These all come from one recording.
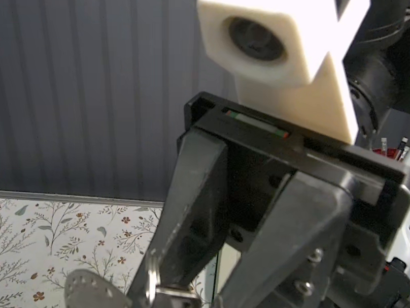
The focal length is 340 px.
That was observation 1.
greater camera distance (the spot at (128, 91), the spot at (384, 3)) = the spot at (128, 91)
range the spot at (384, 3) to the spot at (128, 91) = 53.3 centimeters
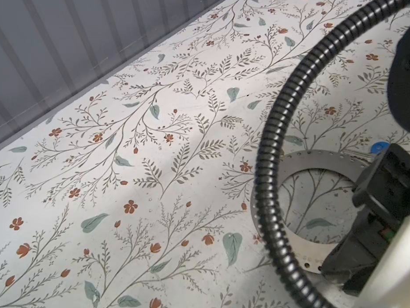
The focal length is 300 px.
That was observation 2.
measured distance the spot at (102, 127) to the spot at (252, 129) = 21.5 centimeters
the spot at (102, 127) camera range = 43.3 centimeters
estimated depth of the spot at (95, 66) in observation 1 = 62.1 centimeters
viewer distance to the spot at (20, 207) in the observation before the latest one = 65.0 centimeters
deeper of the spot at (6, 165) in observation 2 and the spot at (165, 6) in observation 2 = the spot at (165, 6) in observation 2
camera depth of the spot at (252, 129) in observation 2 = 39.6 centimeters
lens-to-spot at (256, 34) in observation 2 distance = 53.8 centimeters
